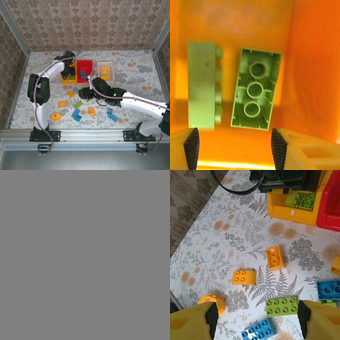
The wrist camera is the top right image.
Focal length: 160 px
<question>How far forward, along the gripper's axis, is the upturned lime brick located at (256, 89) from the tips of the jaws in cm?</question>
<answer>Looks like 4.1 centimeters.</answer>
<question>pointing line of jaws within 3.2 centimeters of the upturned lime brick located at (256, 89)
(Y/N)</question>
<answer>Y.</answer>
